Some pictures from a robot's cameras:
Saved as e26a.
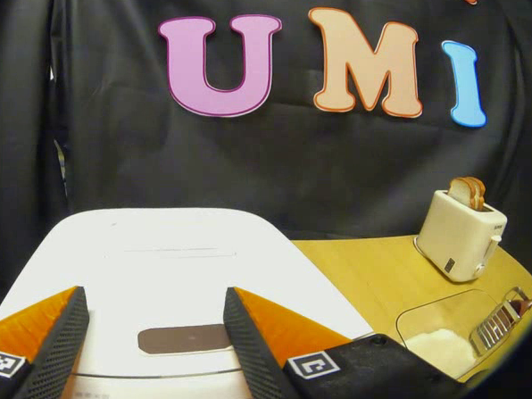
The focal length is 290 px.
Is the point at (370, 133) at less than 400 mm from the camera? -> no
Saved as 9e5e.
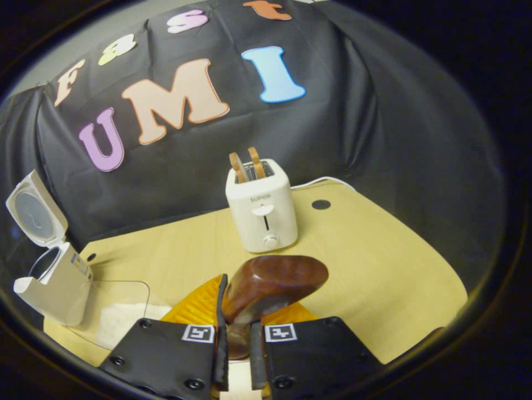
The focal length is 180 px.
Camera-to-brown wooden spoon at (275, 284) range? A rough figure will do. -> 59 mm
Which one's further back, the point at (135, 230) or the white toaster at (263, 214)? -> the point at (135, 230)
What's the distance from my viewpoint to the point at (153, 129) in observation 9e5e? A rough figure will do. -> 493 mm
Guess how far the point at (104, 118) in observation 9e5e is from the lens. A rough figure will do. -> 392 mm
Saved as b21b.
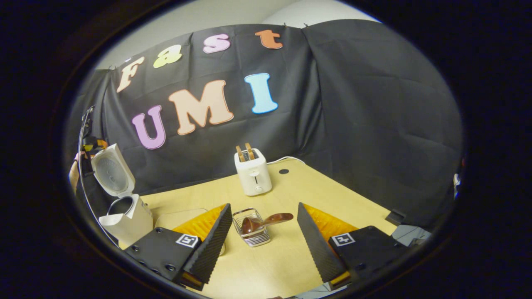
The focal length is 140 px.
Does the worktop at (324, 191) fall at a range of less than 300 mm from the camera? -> no
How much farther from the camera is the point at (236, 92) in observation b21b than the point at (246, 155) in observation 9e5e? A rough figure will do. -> 119 mm
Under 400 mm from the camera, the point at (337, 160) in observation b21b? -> no
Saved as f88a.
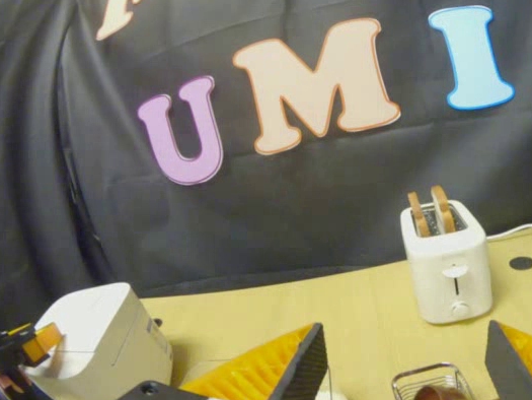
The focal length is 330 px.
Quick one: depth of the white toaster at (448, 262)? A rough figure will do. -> 376 mm
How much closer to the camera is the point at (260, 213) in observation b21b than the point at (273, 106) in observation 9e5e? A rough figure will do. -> 108 mm
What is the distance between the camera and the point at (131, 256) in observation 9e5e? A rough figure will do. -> 389 mm
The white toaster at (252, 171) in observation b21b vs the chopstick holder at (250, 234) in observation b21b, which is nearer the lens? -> the chopstick holder
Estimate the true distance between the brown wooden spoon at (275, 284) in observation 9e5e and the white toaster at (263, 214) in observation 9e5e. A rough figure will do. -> 238 mm
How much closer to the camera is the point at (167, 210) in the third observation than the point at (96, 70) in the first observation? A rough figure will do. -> 75 mm
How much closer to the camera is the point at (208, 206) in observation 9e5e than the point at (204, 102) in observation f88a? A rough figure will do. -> 130 mm
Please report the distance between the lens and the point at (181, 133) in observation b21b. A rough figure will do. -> 664 mm
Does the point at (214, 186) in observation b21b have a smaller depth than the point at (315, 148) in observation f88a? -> yes
